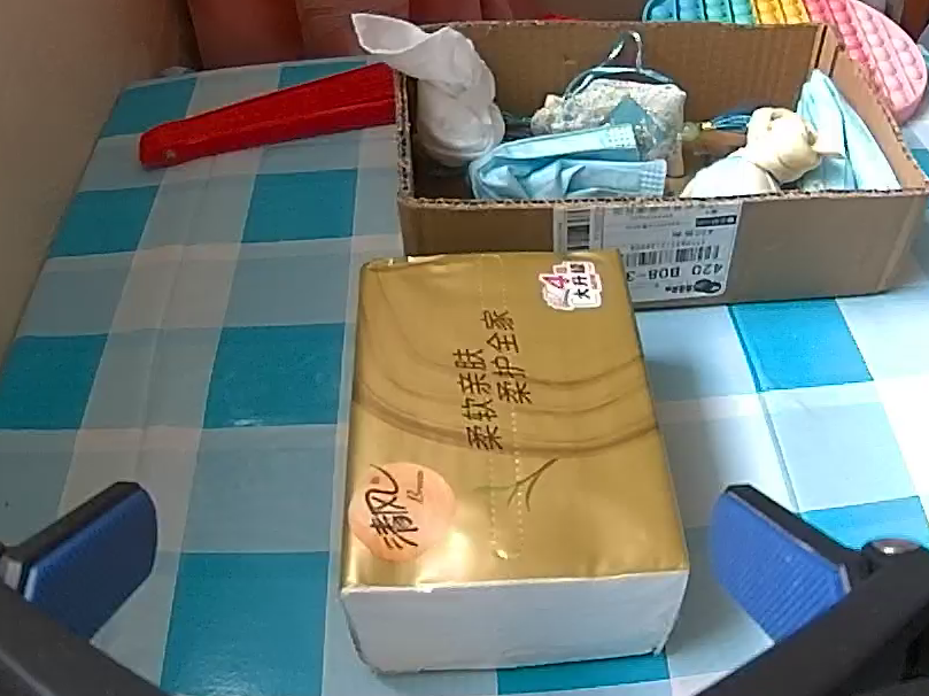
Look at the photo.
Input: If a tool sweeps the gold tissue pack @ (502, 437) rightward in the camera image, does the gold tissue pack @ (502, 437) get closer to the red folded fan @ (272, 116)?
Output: no
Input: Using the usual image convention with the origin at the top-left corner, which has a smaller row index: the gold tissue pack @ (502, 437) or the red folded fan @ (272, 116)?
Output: the red folded fan
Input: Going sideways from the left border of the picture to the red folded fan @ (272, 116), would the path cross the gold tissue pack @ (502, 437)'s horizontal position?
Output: no
